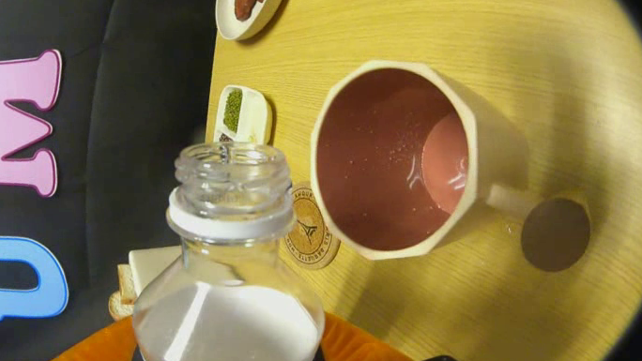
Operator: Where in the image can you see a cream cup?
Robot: (412,157)
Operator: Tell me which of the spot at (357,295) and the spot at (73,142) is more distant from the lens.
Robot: the spot at (73,142)
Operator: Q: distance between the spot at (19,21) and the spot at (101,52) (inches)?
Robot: 9.5 inches
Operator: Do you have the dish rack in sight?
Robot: no
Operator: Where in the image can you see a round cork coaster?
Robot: (312,229)
